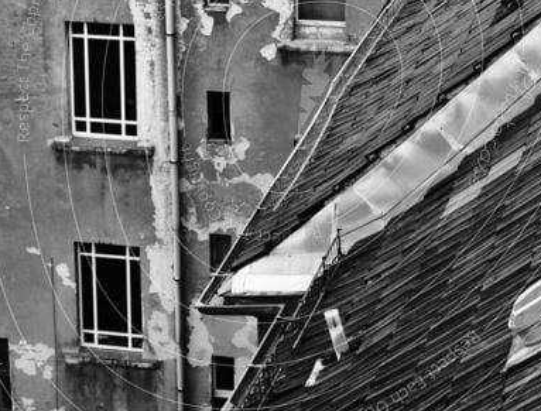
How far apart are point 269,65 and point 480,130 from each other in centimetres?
977

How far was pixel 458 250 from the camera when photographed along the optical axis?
9.15m

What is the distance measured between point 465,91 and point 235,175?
33.0 ft

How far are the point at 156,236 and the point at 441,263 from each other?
11874mm

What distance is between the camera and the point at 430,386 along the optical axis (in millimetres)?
7946

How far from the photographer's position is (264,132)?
20223 mm

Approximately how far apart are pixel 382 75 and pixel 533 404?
7182 millimetres

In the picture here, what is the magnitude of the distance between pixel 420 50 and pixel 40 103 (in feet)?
27.1

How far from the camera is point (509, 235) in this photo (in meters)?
8.77

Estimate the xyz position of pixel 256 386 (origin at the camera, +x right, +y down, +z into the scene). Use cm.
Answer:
(-8, 102, 969)

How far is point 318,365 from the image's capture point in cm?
933

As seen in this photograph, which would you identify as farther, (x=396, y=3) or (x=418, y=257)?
(x=396, y=3)

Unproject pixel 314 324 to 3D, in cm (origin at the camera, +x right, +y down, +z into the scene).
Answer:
(26, 69, 995)

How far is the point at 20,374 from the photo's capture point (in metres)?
21.7

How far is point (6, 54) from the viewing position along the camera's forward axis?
68.2ft

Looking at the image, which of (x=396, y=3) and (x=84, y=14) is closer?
(x=396, y=3)

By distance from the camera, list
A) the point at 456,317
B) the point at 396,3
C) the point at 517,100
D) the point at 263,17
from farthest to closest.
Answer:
1. the point at 263,17
2. the point at 396,3
3. the point at 517,100
4. the point at 456,317

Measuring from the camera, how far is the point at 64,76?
20660mm

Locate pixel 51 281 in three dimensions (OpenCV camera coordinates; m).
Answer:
(-2.71, 0.94, 21.18)

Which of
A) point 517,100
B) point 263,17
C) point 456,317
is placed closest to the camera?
point 456,317

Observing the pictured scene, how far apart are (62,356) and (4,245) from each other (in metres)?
1.59

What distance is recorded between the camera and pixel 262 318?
11.3 m

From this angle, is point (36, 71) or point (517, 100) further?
point (36, 71)
